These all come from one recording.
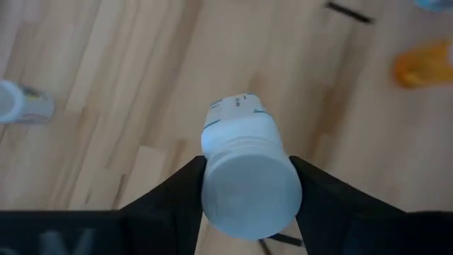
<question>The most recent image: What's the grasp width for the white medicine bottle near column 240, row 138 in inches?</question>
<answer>I'd estimate 1.3 in.</answer>
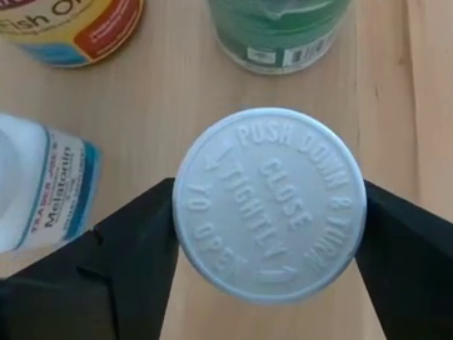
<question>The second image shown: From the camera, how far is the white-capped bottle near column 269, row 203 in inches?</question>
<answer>Its depth is about 3.4 in.</answer>
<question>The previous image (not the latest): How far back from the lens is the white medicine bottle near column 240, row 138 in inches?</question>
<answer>Maybe 3.8 in.</answer>
